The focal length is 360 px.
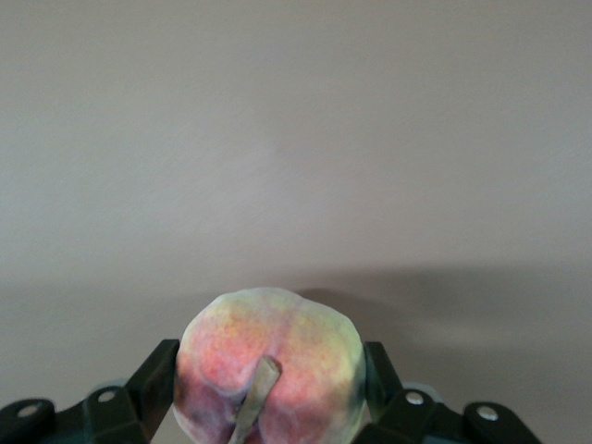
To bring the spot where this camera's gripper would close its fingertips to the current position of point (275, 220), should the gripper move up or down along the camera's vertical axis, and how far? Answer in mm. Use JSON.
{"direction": "up", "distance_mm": 61}

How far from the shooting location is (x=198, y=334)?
13.8 cm

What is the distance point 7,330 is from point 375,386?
24.0 centimetres

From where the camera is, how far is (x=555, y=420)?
0.200 metres

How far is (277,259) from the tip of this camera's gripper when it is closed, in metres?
0.066

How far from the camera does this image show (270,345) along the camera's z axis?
13.1cm

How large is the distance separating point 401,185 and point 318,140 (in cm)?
5.7

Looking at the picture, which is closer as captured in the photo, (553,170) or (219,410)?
(219,410)

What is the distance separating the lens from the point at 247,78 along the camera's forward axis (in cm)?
22.2

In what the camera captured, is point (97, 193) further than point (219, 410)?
Yes

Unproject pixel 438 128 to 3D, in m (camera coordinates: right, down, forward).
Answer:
(0.083, -0.056, 0.211)

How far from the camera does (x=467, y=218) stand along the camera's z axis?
0.681ft

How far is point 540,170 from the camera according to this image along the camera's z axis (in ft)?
0.671

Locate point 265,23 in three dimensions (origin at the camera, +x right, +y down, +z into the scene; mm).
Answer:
(-21, -125, 222)

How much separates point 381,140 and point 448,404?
0.159 metres

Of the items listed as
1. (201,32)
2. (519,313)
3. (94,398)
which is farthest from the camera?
(201,32)

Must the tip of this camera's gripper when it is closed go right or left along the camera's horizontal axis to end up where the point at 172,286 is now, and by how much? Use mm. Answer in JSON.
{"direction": "left", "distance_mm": 68}

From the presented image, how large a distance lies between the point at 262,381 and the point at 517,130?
0.196 meters

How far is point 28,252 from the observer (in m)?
0.232

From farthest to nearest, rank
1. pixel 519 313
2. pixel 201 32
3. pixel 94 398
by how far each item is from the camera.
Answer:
pixel 201 32
pixel 519 313
pixel 94 398

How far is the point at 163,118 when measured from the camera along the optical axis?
0.227m

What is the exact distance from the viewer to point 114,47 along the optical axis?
0.760ft

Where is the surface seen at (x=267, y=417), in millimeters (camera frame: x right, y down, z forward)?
(-11, 68, 124)

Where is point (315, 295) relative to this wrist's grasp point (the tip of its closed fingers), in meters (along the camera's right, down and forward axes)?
(0.021, -0.017, 0.051)

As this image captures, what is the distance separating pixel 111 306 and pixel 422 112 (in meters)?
0.226

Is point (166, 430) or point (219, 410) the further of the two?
point (166, 430)

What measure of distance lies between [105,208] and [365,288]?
0.171m
